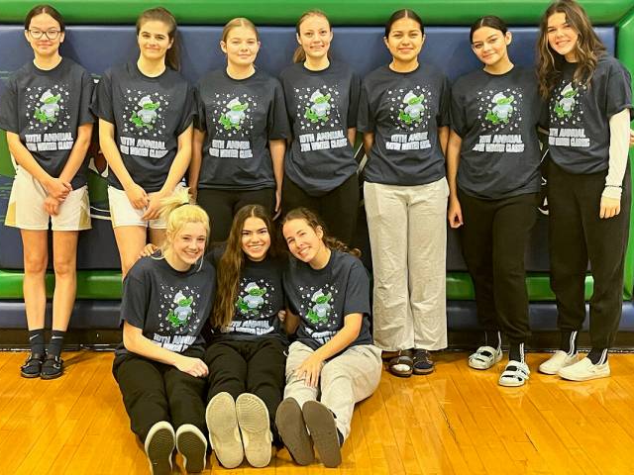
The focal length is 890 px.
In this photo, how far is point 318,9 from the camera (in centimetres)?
374

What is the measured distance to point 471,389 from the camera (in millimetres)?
3491

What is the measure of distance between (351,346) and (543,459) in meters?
0.82

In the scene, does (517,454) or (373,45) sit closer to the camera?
(517,454)

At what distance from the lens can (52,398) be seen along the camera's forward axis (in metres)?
3.38

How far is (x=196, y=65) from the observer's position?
377cm

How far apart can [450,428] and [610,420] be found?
0.59 m

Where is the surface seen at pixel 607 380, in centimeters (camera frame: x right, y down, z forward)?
(118, 58, 361)

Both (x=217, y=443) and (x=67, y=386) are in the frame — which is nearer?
(x=217, y=443)

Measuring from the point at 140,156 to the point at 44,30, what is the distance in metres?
0.63

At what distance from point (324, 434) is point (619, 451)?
985 millimetres

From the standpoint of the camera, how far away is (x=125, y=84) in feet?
11.7

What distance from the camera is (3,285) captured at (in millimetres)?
3919

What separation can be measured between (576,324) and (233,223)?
1.49 meters

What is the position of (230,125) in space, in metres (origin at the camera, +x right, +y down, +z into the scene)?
(-0.35, -0.45, 3.55)

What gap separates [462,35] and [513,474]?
6.23 ft

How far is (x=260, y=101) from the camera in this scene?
3.56 m

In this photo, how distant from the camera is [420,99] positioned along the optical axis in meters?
3.58

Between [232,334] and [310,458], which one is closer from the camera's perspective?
[310,458]

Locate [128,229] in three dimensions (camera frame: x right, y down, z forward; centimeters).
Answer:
(-76, -3, 357)

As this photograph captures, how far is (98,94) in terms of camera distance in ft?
11.8
